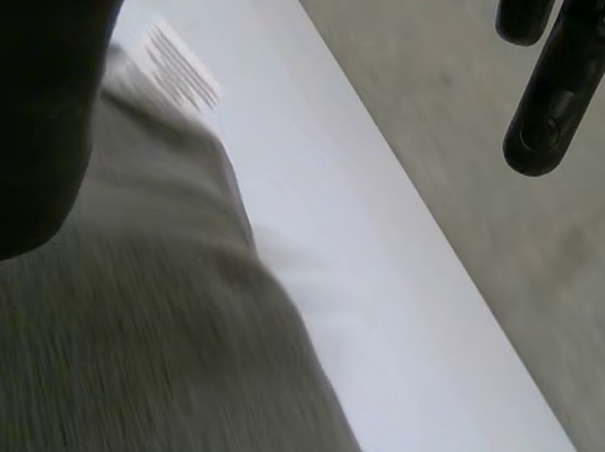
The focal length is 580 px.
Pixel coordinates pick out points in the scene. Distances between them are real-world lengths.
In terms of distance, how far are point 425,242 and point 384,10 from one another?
12.41 inches

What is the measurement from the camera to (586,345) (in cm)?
53.8

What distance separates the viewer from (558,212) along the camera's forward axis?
0.562 meters

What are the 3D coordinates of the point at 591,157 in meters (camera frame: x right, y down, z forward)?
(0.287, -0.068, 0.547)

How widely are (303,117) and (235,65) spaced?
84 mm

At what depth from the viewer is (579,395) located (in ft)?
1.770

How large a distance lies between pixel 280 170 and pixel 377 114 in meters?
0.288

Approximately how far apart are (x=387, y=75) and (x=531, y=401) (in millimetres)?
401

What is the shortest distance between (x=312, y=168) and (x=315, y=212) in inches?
2.27

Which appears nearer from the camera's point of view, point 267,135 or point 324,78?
point 267,135

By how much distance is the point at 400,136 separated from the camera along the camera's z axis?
67.6 centimetres

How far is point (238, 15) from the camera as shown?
22.69 inches

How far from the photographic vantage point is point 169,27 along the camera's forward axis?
1.462ft

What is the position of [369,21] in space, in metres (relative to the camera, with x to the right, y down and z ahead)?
(0.086, -0.262, 0.718)

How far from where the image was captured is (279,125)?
0.494 m

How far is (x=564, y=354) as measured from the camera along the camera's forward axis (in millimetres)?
550

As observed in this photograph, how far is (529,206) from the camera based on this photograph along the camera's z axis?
0.580m

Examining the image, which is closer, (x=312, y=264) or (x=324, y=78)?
(x=312, y=264)

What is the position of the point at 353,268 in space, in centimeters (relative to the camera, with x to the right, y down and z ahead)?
(4.0, 3.2, 44.3)

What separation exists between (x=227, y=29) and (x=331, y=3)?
0.272 metres
